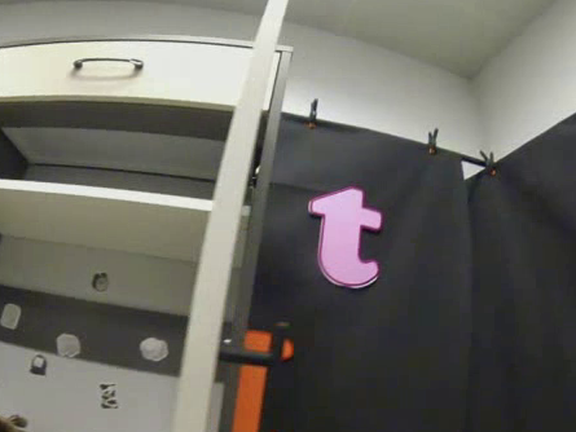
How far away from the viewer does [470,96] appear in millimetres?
2102

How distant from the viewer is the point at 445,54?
2.08 m

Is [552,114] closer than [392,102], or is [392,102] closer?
[552,114]

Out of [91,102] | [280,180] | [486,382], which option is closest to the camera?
[91,102]

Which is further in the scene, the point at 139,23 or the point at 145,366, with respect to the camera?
the point at 139,23

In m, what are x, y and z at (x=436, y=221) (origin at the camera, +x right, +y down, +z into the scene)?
(0.379, 0.007, 1.006)

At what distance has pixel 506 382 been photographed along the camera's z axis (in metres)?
0.73

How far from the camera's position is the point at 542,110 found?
58.07 inches

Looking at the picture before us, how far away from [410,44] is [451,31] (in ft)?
0.84

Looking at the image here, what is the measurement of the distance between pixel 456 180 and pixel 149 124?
0.83 m

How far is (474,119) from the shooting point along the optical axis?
200.7cm

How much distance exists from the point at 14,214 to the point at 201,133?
0.33 metres

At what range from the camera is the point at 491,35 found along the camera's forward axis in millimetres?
1830

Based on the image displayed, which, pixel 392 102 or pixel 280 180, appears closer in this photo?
pixel 280 180

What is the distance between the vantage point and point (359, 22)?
2.00 m

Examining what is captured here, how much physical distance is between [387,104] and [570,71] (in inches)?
35.44

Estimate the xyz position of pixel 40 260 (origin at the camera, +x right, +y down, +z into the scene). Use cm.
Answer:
(-47.3, 7.9, 68.5)

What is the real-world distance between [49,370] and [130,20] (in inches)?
80.84

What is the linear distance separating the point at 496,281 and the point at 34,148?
41.33 inches

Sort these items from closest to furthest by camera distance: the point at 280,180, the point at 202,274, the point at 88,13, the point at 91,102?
the point at 202,274 → the point at 91,102 → the point at 280,180 → the point at 88,13

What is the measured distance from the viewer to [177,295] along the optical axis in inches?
27.97

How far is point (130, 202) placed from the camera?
0.47 metres

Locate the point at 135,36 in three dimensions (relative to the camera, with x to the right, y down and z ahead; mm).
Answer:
(-242, -347, 591)
